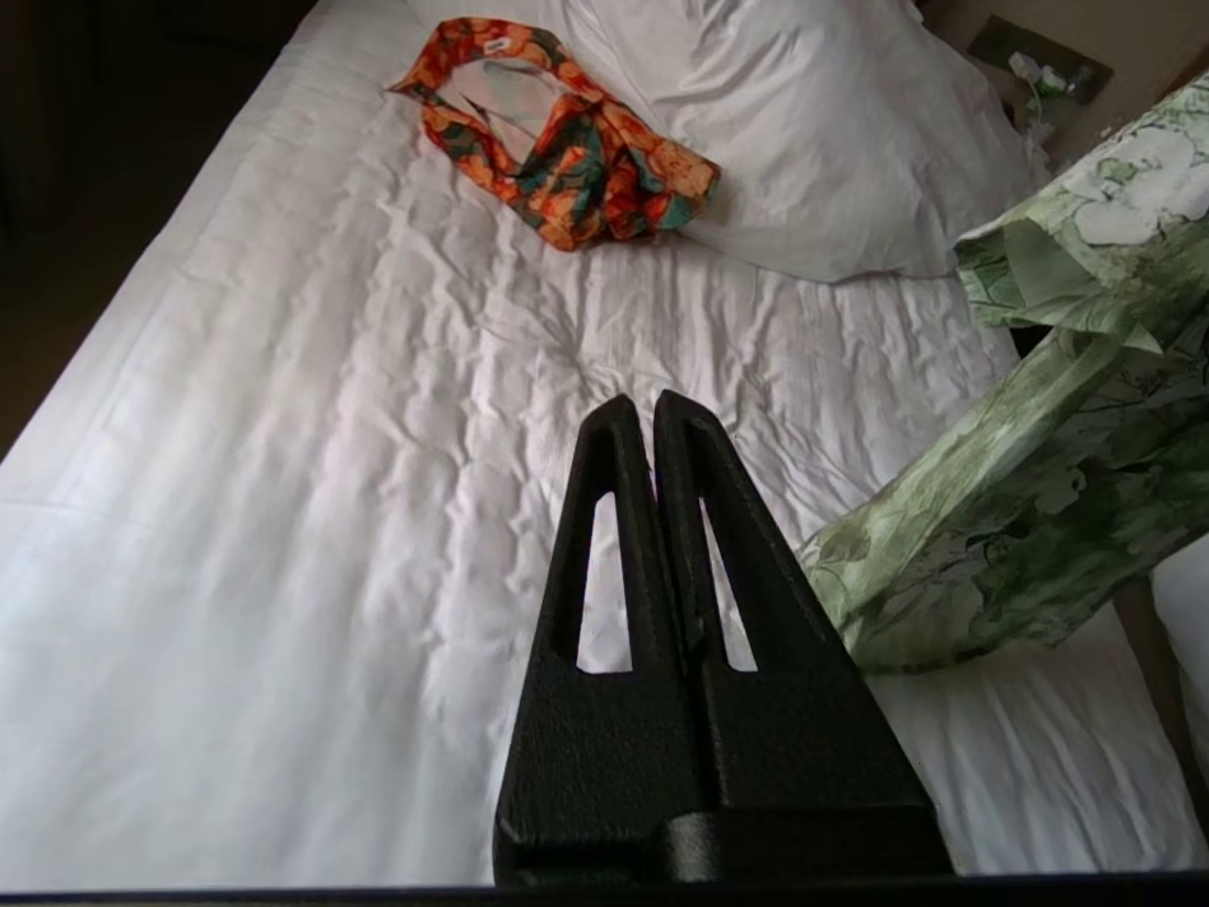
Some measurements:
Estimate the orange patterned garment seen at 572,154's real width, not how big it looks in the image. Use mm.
The estimated width of the orange patterned garment seen at 572,154 is 199 mm.

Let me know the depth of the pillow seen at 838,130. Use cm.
From the lens, the pillow seen at 838,130 is about 108.9 cm away.

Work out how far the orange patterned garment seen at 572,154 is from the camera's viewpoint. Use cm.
Measured from the camera, the orange patterned garment seen at 572,154 is 102.6 cm away.

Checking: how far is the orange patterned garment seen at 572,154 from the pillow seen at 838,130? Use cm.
A string stretched from the orange patterned garment seen at 572,154 to the pillow seen at 838,130 would measure 36.6 cm.

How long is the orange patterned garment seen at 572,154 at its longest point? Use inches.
Measured along its longest side, the orange patterned garment seen at 572,154 is about 16.8 in.

